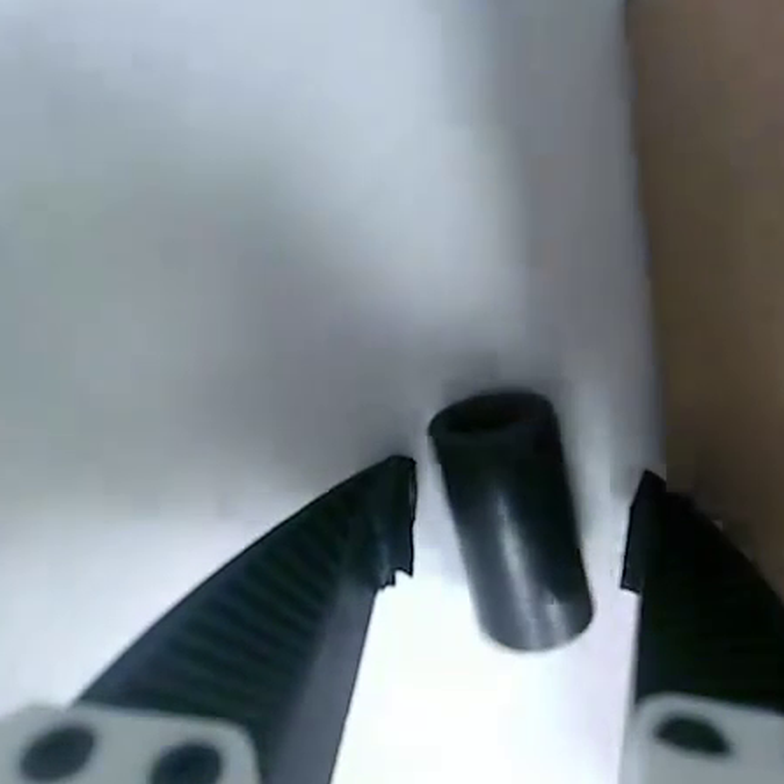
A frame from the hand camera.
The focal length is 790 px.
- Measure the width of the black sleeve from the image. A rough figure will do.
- 0.02 m
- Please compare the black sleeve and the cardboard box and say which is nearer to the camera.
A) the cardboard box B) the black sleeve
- A
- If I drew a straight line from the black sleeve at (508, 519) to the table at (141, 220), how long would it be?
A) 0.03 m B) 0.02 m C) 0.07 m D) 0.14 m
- C
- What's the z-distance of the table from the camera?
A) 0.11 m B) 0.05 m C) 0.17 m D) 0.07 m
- A
